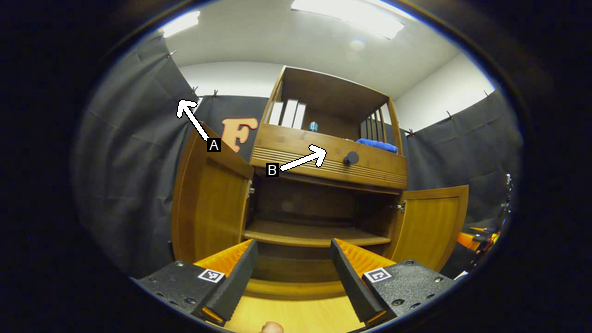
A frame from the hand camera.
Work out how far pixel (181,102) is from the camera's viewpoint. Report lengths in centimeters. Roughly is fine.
72 centimeters
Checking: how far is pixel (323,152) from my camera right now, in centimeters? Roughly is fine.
41 centimeters
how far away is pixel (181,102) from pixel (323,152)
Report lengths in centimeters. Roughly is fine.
107 centimeters
